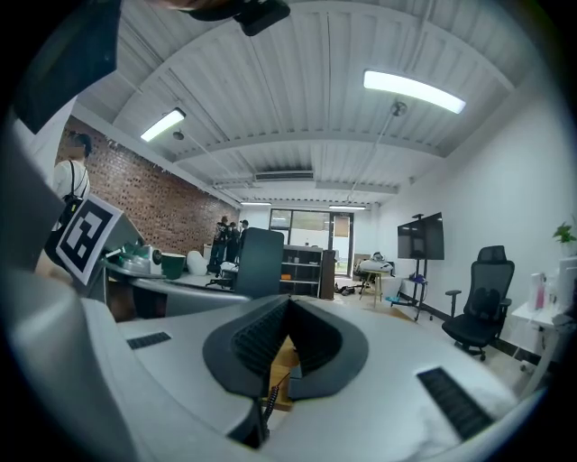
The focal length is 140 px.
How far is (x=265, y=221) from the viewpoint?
4362 millimetres

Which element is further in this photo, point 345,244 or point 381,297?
point 345,244

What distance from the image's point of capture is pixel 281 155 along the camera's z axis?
263.3 cm

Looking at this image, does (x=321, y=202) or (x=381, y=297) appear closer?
(x=381, y=297)

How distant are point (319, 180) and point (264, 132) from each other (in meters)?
1.895

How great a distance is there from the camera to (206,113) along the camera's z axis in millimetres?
1593

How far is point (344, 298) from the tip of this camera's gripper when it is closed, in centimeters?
316.4

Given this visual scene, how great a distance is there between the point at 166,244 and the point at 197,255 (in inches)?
33.68

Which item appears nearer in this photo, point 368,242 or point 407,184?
point 407,184

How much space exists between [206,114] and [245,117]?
0.659m

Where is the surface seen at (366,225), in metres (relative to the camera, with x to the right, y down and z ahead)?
(2.534, -0.058, 4.037)

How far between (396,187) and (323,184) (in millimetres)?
2138

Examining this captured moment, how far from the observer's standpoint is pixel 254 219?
4.418m

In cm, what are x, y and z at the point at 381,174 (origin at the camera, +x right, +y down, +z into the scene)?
(225.7, -125.6, 278.0)

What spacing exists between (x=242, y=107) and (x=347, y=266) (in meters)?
4.525

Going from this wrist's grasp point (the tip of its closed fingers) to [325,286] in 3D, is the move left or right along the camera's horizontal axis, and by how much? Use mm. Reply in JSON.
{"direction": "right", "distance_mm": 706}

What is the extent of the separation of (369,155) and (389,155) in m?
0.416

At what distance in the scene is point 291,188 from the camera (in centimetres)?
364.0

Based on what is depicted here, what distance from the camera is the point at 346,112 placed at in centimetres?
153.1

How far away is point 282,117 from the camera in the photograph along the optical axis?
70.10 inches

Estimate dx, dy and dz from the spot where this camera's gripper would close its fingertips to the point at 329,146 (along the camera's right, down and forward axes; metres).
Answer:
(0.772, -1.525, 2.127)

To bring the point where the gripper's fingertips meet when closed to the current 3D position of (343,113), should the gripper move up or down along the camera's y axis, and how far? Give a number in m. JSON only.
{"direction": "up", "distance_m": 1.705}

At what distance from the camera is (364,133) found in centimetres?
183.5

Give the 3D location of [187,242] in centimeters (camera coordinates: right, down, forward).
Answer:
(-277.6, 42.4, 325.9)

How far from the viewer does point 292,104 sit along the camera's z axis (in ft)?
5.040
